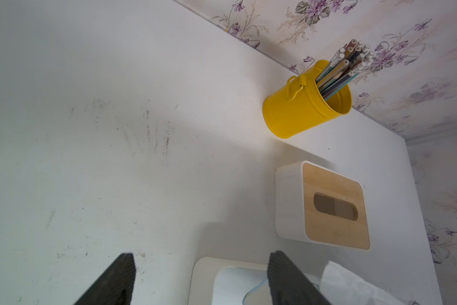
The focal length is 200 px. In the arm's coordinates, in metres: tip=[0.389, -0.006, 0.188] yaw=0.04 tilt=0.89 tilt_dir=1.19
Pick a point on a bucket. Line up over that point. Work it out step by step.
Bucket: pixel (296, 109)
Spot straight below the gripper: (138, 235)
Gap right in the picture ≈ 0.229 m
Gap up in the picture ≈ 0.182 m
Picture right, in the arm's axes = (cos(yaw), sin(yaw)) = (cos(0.04), sin(0.04)) = (0.999, 0.040)
Picture up, in the arm's axes = (-sin(yaw), cos(yaw)) = (-0.040, 0.999)
Move = gap right × picture right + gap up × picture up = 0.229 × (0.999, 0.040) + 0.182 × (-0.040, 0.999) = (0.221, 0.191) m
Target = tip + move = (0.389, -0.006) + (0.221, 0.191) = (0.610, 0.185) m
Distance to move = √(0.221² + 0.191²) = 0.292 m
Lined up before the move (within 0.02 m)? 0.292 ≥ 0.02, so no
